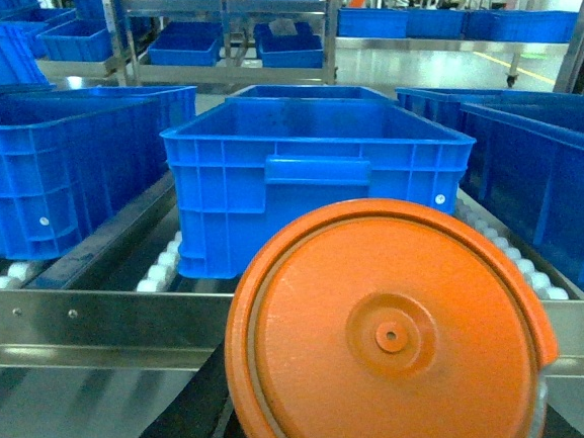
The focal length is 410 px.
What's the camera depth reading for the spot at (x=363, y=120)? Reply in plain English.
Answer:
The spot at (x=363, y=120) sits about 80.7 cm away.
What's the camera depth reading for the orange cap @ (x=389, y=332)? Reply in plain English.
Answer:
About 6.2 cm from the camera.
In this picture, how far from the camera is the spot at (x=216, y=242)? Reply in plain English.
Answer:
The spot at (x=216, y=242) sits about 44.0 cm away.
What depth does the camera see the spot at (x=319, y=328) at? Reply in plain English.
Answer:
6.4 cm, roughly.
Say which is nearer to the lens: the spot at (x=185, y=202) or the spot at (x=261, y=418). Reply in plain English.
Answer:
The spot at (x=261, y=418) is nearer the lens.
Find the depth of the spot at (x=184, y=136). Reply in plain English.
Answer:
Roughly 39.9 cm.
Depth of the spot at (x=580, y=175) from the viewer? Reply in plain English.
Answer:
About 44.5 cm from the camera.
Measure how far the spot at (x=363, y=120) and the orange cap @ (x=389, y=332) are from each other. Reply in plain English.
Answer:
About 78.4 cm.
